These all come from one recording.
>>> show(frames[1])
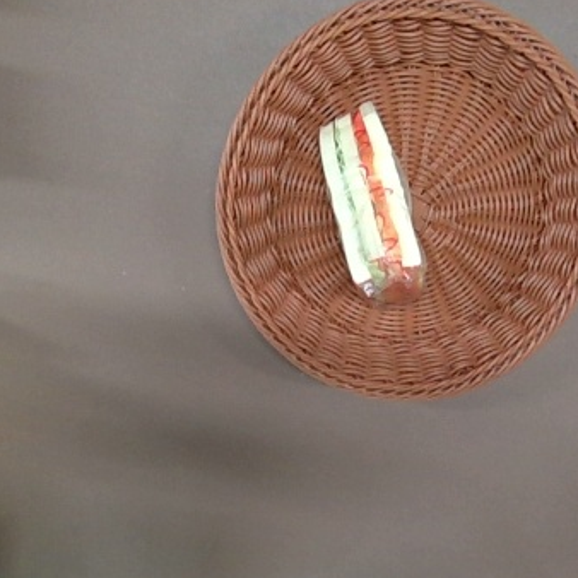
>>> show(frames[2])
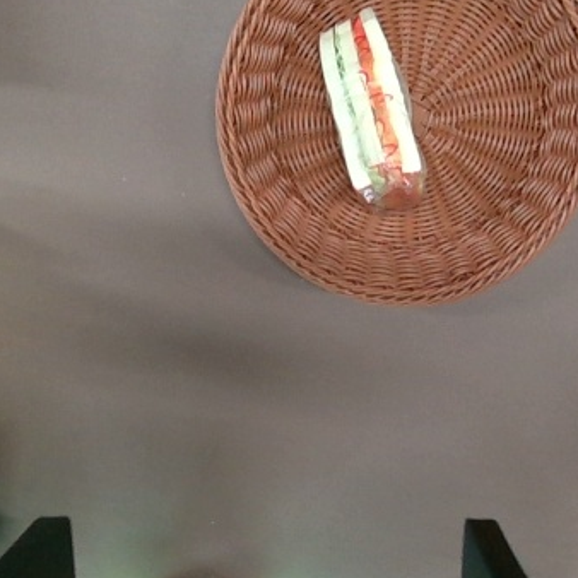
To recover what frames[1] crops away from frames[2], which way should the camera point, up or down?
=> down
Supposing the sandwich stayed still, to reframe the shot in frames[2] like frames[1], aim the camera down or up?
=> up
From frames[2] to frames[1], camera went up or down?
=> up
